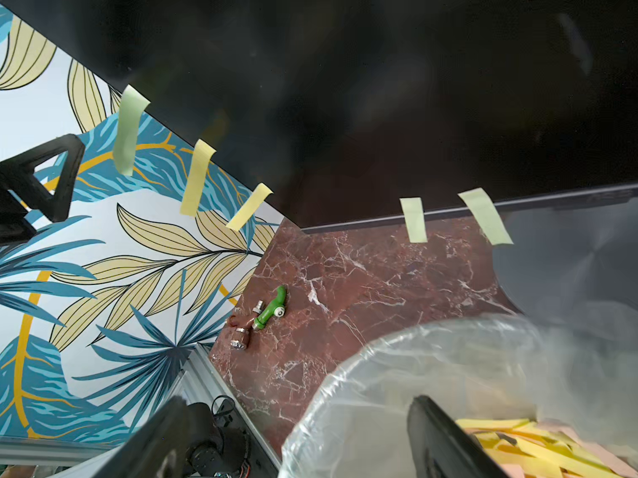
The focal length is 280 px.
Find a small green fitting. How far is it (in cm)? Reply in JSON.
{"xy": [274, 309], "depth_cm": 61.5}
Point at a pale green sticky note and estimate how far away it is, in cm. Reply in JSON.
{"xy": [133, 104], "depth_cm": 25.0}
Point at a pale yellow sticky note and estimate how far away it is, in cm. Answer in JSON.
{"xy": [476, 198], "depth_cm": 25.7}
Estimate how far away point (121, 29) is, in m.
0.192
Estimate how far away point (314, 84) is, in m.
0.194
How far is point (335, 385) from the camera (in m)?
0.181
